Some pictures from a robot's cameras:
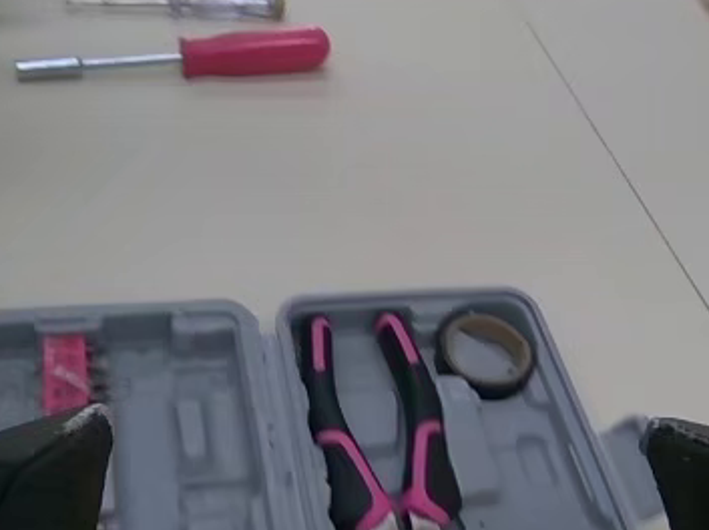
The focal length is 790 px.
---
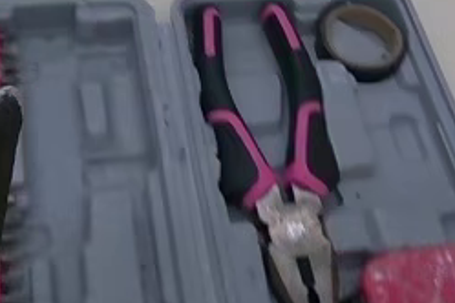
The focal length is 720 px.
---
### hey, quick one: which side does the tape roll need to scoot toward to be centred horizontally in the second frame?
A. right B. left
B. left

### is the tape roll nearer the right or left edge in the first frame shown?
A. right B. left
A. right

